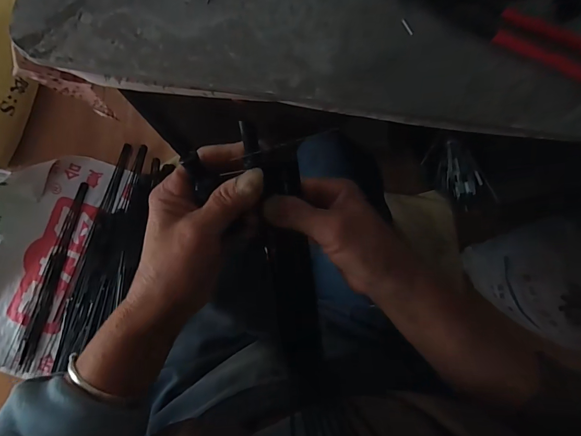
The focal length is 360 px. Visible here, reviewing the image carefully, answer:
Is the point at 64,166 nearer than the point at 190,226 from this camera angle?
No

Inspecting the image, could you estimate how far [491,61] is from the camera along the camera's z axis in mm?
328

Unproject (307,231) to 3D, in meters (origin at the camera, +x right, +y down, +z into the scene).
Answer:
(0.012, 0.009, 0.257)

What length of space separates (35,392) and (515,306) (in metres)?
1.060

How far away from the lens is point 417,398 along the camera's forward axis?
24.5cm

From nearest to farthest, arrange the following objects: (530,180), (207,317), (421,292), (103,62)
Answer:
(421,292)
(103,62)
(207,317)
(530,180)

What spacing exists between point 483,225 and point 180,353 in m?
0.966

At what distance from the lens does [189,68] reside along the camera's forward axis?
0.319 metres

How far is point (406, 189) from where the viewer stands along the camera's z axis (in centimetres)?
114.9

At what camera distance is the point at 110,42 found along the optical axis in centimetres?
31.6

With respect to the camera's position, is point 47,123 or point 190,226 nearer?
point 190,226

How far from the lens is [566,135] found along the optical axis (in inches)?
13.88

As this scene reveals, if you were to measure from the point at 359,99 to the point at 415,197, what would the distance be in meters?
0.878

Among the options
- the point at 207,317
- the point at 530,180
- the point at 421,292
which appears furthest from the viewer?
the point at 530,180

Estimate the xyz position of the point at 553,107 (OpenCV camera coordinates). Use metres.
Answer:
(0.249, -0.105, 0.335)

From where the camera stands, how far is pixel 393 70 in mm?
322

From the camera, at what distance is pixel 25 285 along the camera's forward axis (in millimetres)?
1041

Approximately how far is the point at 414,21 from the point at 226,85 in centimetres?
18.7

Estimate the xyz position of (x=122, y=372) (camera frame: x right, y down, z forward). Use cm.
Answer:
(-11.0, 10.1, 23.9)

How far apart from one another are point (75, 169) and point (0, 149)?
0.197 m

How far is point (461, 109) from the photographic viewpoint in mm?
326

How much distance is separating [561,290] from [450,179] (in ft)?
1.418

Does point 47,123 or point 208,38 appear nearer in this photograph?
point 208,38
